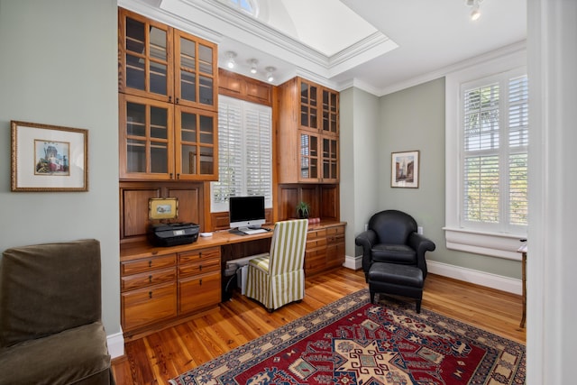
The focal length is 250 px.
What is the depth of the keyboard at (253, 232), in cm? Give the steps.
Endpoints: (242, 232), (268, 231)
Real span ≈ 31.8 cm
Span in the image = √((268 − 242)² + (232 − 231)²) = 26 px
Distance from the camera = focal length × real span / span in the image = 250 × 31.8 / 26 = 305.8 cm
